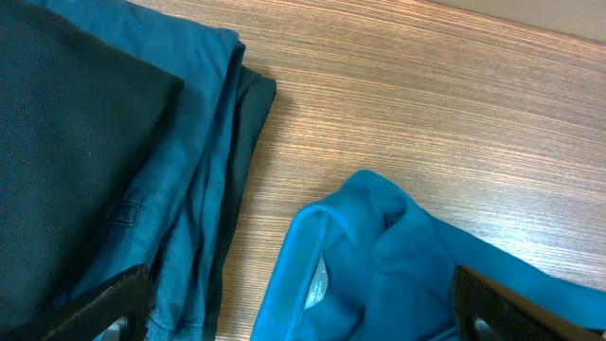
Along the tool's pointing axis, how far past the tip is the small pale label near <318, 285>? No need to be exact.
13 cm.
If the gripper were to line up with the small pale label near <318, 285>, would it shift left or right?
Right.
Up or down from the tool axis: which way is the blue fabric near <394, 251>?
Down.
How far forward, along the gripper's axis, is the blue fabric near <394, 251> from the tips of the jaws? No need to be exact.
13 cm.
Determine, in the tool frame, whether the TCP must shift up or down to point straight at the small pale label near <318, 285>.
Down.
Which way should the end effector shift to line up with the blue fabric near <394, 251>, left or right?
Right.
